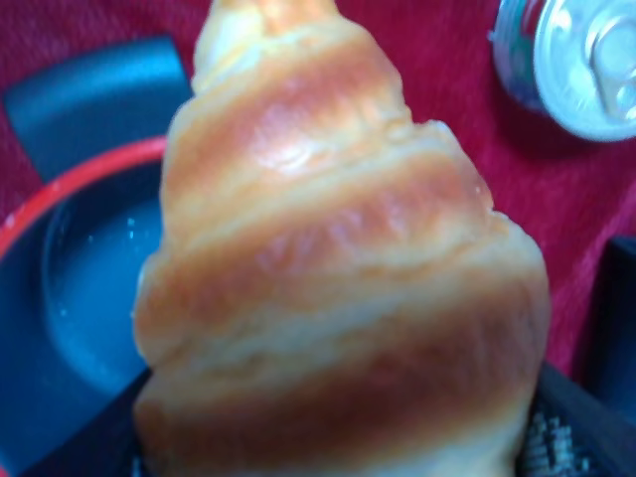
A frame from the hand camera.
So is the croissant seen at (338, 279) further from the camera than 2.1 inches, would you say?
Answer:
yes
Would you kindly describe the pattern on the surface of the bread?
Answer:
It has alternating golden-brown and pale cream bands running across it.
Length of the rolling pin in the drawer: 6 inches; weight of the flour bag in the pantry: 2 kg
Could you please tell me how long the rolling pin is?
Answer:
The rolling pin is 6 inches long.
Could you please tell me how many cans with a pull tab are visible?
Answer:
There is one can with a pull tab.
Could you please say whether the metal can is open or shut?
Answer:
It appears to be shut.
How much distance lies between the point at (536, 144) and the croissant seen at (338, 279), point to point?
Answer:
7.5 inches
